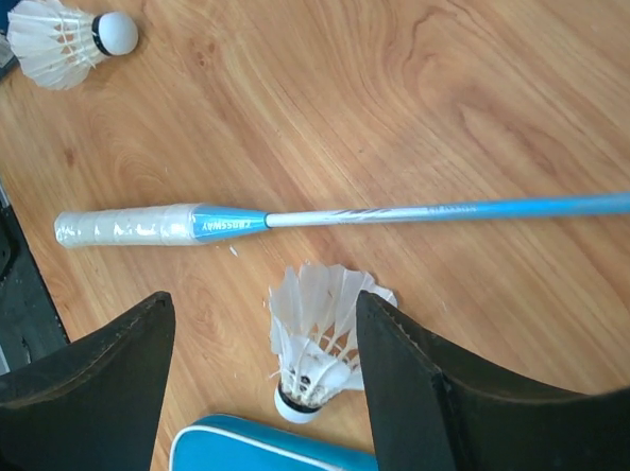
Q: Suppose the gripper extends 7 centimetres forward. Do the fingertips end up beyond the point level with the white racket handle at x=149, y=225? Yes or no?
A: no
Q: Left or right: which way does the white racket handle at x=149, y=225 travel to reach the white shuttlecock at x=315, y=296 in this shot?
A: right
Q: Judging by the image, which way, down or up, should the white shuttlecock at x=315, y=296 go to reach the white racket handle at x=149, y=225?
A: up
